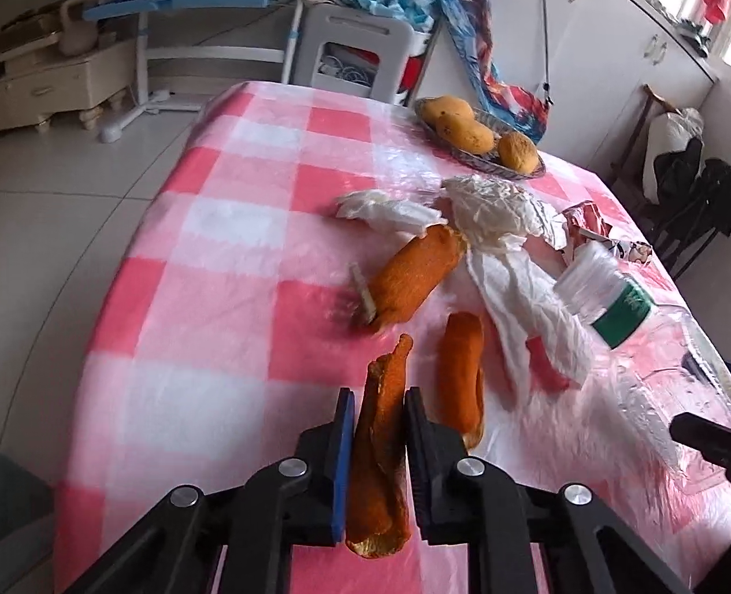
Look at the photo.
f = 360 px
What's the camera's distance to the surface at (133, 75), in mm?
963 mm
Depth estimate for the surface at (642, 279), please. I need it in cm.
27.6 cm
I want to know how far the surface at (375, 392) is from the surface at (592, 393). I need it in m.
0.140 m
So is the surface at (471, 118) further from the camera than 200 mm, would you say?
yes
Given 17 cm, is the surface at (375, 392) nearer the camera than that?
yes
